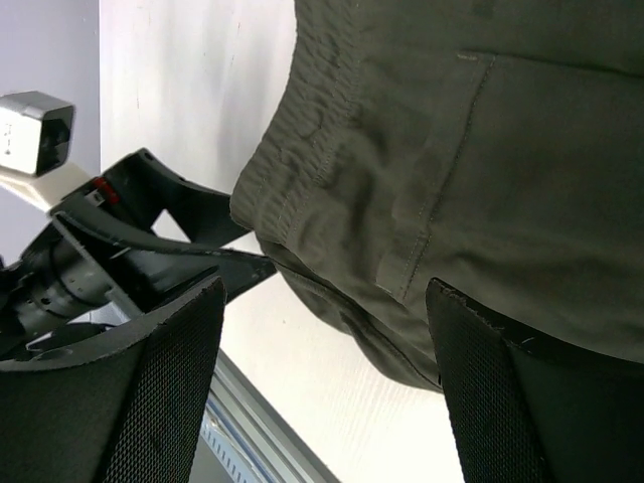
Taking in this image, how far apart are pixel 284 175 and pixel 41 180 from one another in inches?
6.07

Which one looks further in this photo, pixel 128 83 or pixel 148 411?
pixel 128 83

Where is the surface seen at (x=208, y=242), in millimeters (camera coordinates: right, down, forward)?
(-116, 11, 352)

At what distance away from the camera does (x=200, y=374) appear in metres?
0.111

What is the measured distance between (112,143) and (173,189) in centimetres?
33.0

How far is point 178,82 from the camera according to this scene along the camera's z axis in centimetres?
42.2

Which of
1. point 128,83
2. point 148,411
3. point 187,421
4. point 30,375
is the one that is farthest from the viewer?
point 128,83

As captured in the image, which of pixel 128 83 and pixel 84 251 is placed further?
pixel 128 83

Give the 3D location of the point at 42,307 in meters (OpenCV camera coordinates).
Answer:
(-0.203, 0.055, 0.256)

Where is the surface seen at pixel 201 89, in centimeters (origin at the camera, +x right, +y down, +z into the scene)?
(-13.8, -14.5, 39.5)

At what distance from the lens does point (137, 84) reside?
0.484m

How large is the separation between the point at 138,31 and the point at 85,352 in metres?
0.511

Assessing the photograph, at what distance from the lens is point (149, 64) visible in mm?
457

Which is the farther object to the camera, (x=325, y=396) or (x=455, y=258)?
(x=325, y=396)

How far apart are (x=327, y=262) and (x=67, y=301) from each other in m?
0.189

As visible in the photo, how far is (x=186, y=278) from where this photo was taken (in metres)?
0.244

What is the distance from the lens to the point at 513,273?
0.178m

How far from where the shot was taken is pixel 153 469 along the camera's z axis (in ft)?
0.274

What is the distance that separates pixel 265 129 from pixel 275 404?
11.03 inches

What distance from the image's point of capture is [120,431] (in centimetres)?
7.1

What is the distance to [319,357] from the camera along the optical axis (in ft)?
1.124

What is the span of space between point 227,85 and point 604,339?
352 millimetres

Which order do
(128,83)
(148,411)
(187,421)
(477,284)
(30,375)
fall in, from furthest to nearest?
1. (128,83)
2. (477,284)
3. (187,421)
4. (148,411)
5. (30,375)
